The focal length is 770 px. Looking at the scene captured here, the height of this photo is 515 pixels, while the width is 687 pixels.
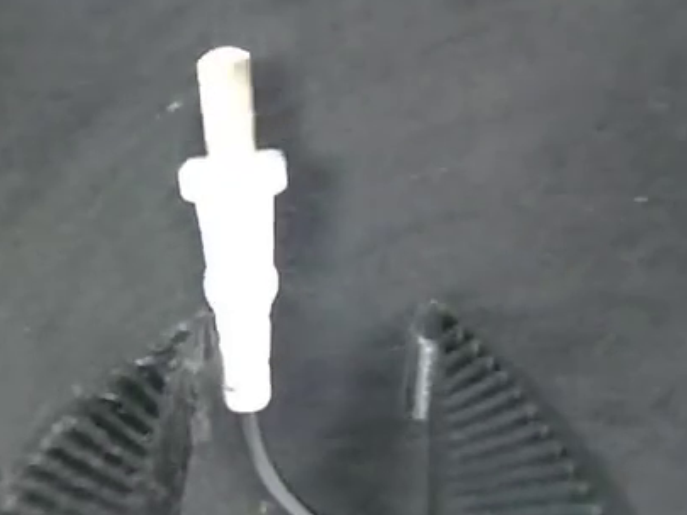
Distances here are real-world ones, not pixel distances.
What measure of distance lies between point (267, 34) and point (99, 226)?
4.2 centimetres

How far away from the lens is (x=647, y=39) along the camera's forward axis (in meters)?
0.127

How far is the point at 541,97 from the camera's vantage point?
5.04 inches

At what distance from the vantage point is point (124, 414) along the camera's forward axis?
101 millimetres

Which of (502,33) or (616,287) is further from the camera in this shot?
(616,287)

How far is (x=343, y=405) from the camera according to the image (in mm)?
145

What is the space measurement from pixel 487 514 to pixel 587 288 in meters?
0.065

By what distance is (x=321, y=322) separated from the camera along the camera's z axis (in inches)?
5.44

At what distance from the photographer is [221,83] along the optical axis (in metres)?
0.117

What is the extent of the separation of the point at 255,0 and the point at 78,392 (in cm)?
7.5

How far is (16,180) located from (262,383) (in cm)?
5.3

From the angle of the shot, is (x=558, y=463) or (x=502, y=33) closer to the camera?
(x=558, y=463)

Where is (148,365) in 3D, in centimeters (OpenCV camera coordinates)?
(-2.8, 1.6, 11.0)

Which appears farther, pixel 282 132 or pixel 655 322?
pixel 655 322

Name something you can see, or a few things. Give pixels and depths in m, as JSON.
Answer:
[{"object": "white plug", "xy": [231, 224], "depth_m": 0.119}]

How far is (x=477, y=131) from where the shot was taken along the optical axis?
0.129 meters

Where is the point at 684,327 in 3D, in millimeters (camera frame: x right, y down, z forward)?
(63, 13, 149)

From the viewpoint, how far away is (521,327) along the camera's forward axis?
0.144 meters
